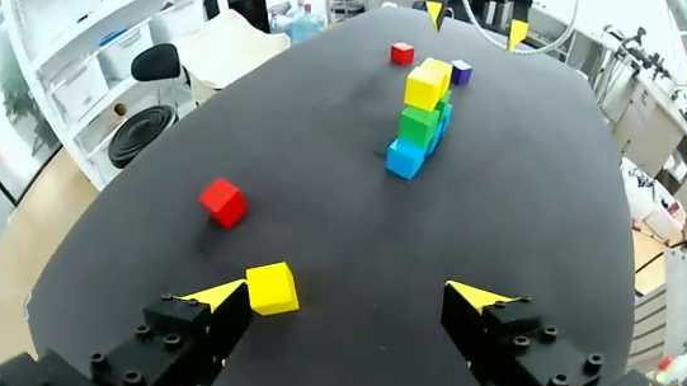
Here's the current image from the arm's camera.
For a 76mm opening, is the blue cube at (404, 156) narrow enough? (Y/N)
Y.
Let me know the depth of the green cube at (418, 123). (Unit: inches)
It's about 9.3in away.
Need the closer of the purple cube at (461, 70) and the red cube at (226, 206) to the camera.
The red cube is nearer.
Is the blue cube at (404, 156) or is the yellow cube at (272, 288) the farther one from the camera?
The farther one is the blue cube.
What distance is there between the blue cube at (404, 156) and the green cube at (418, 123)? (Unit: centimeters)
Somewhere around 3.5cm.
